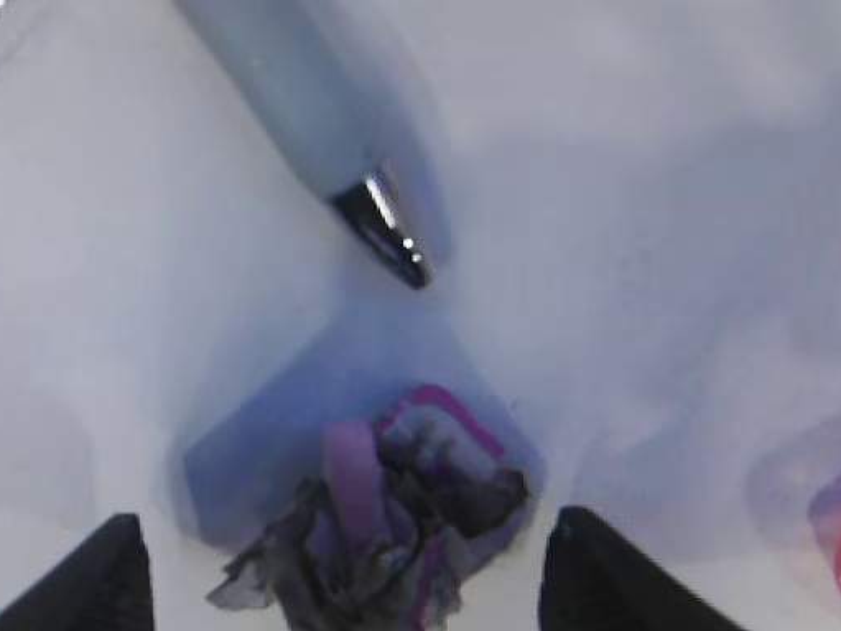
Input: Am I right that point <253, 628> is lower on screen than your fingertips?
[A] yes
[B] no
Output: [A] yes
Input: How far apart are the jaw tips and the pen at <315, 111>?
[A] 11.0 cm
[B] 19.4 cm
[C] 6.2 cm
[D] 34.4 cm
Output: [C] 6.2 cm
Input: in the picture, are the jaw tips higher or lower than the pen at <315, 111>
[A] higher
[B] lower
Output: [B] lower
